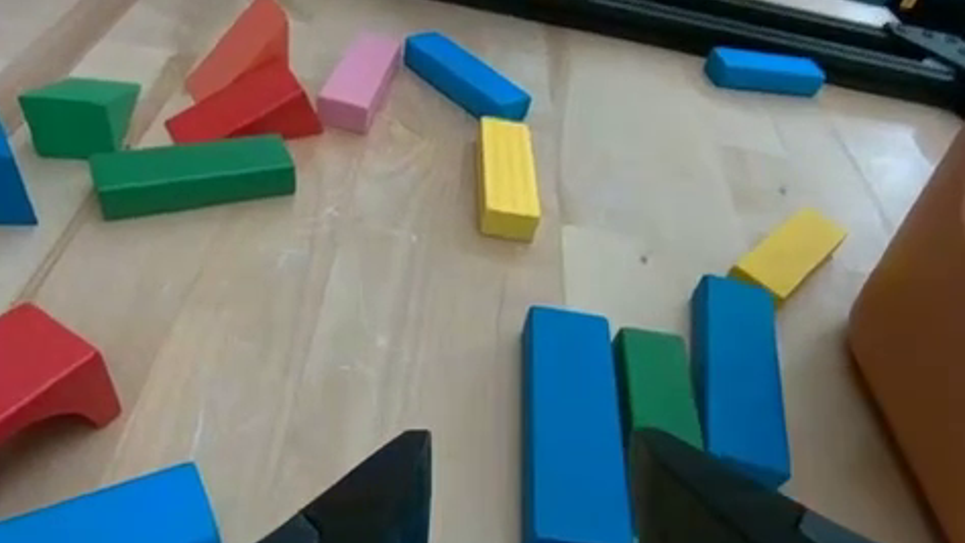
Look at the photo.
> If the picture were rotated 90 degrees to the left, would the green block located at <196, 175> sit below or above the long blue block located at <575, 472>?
below
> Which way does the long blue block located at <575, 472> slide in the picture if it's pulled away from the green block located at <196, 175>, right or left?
right
